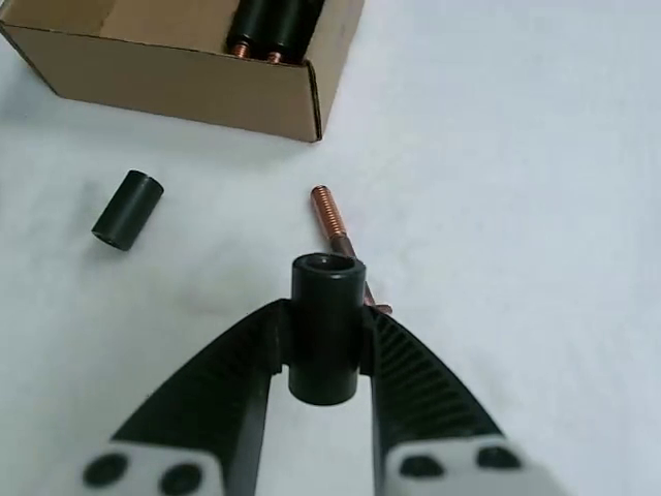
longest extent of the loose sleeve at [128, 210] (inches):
1.4
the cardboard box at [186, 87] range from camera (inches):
8.7
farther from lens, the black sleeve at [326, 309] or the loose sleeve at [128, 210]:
loose sleeve
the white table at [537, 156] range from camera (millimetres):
229
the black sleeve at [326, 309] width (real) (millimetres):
20
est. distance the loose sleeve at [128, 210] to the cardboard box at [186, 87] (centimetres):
6.4
